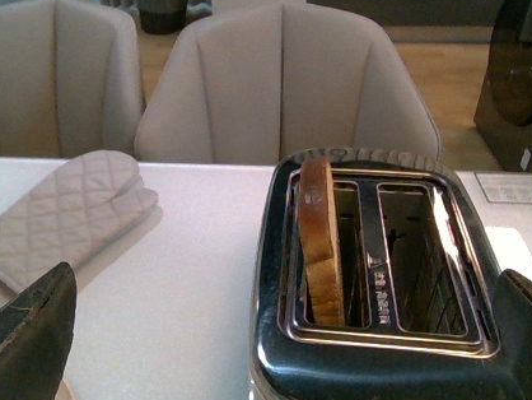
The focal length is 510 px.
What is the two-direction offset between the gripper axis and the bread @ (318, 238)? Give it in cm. 3.7 centimeters right; 11.6 centimeters down
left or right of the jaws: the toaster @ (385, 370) Right
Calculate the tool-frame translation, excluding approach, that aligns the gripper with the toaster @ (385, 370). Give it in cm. 6.5 centimeters right; 14.8 centimeters down
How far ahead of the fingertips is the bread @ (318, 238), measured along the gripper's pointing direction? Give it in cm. 16.5 centimeters
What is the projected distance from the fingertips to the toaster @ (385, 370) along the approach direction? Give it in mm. 97 millimeters
